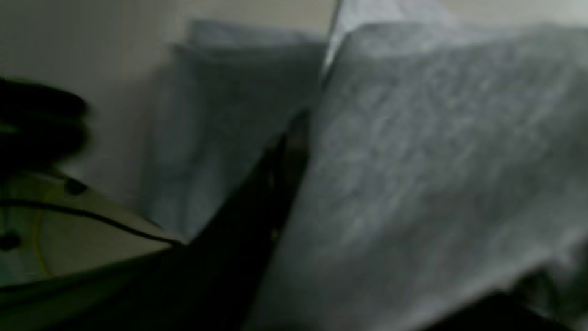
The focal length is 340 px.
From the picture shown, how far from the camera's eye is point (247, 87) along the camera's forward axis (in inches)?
9.02

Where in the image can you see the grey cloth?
[447, 176]

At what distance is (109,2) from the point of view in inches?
11.12

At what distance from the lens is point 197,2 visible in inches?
10.41

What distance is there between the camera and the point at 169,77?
0.883ft

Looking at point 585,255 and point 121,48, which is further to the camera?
point 121,48

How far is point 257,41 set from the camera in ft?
0.81

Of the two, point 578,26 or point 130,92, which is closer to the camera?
point 578,26

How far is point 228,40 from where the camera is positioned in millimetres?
254

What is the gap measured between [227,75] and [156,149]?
0.281 feet

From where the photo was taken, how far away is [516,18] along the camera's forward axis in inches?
7.90

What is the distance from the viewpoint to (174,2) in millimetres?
269

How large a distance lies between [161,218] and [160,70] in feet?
0.37

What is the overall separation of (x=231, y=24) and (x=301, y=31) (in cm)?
5.4

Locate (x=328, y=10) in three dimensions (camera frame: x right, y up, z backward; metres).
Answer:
(0.025, 0.108, -0.238)

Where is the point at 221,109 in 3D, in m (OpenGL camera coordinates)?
(-0.048, 0.037, -0.231)

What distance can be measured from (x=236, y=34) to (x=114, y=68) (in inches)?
4.19

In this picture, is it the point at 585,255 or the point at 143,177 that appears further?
the point at 143,177
